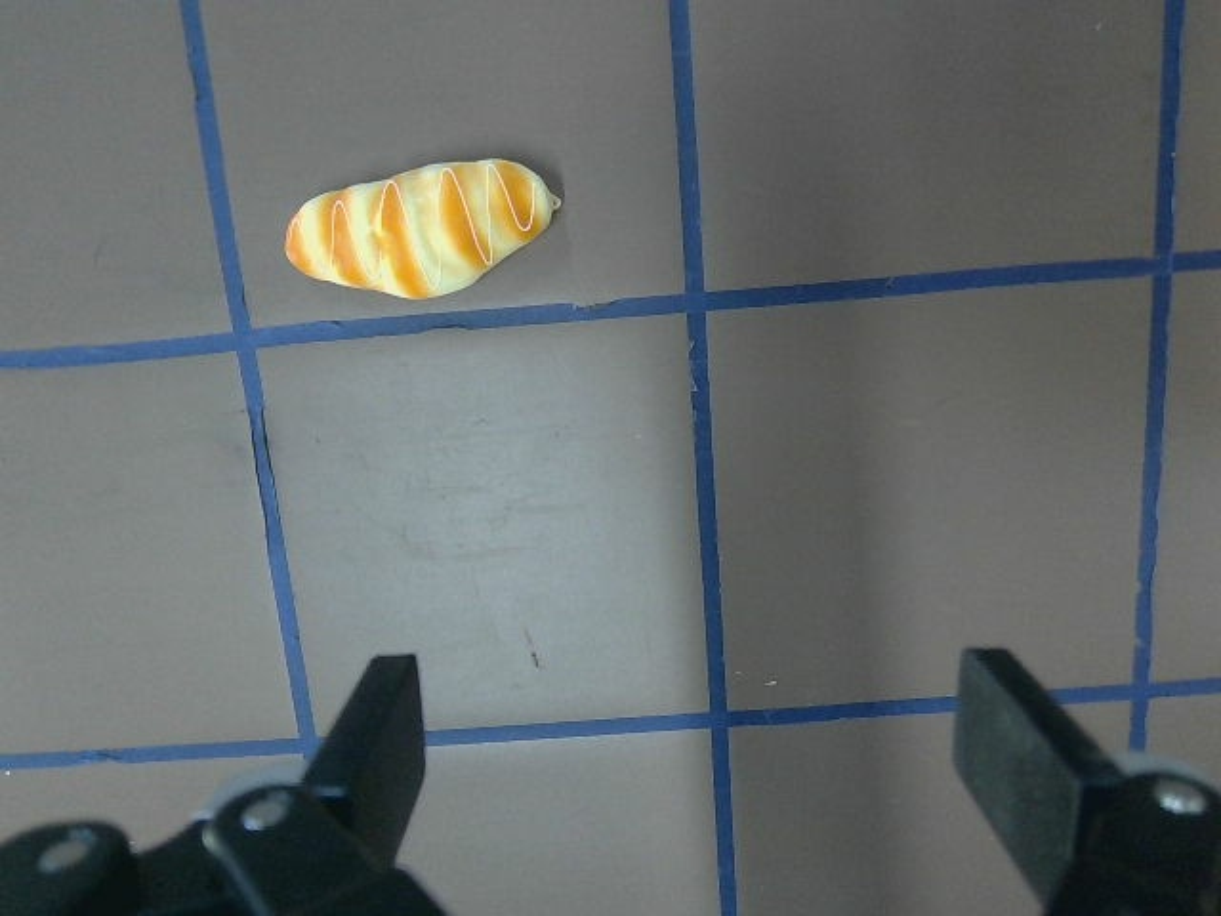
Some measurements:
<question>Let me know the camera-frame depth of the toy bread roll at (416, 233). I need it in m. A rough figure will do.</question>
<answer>Close to 0.42 meters.</answer>
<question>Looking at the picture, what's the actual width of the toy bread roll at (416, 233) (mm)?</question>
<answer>Best guess: 59 millimeters.</answer>
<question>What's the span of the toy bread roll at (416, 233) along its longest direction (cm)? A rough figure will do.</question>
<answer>I make the toy bread roll at (416, 233) about 13 centimeters.</answer>
